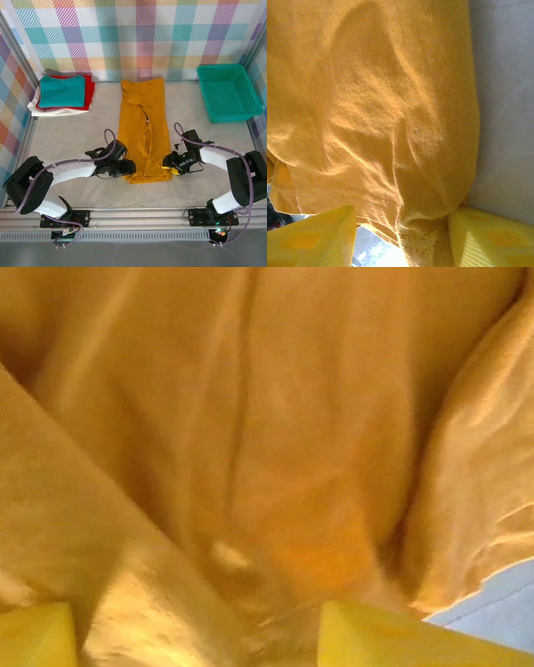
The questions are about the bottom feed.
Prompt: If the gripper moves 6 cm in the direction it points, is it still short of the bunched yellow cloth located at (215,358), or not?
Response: No

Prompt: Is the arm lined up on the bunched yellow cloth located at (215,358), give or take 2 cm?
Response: No

